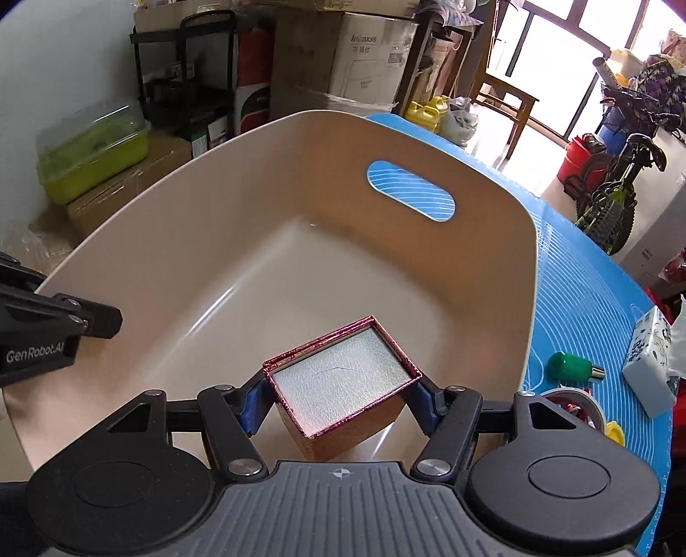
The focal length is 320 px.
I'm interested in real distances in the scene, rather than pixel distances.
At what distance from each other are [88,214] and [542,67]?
3.158 metres

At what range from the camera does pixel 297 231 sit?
0.296m

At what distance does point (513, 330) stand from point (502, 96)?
2562 millimetres

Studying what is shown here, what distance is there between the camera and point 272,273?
0.268m

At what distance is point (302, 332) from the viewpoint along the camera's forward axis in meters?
0.243

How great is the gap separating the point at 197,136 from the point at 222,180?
83.9 centimetres

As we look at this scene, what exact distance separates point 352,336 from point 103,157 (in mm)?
811

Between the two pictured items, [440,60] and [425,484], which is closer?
[425,484]

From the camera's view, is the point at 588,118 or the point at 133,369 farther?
the point at 588,118

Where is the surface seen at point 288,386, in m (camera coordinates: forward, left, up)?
(0.111, 0.019, -0.030)

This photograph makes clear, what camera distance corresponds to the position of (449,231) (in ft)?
0.820

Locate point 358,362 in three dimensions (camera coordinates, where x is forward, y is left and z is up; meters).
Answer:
(0.119, -0.006, -0.023)

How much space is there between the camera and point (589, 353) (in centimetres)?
28.4

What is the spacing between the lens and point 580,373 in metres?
0.246

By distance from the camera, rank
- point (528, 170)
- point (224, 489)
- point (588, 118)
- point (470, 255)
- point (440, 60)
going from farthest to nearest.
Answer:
point (588, 118)
point (528, 170)
point (440, 60)
point (470, 255)
point (224, 489)

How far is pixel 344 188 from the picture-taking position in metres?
0.273

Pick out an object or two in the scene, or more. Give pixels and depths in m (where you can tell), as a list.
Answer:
- small open box (343, 377): 0.114 m
- yellow cap (616, 431)
- green bottle (575, 366): 0.246 m
- tissue pack (648, 364)
- tape roll (572, 396): 0.202 m

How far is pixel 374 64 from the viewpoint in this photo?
0.758 metres
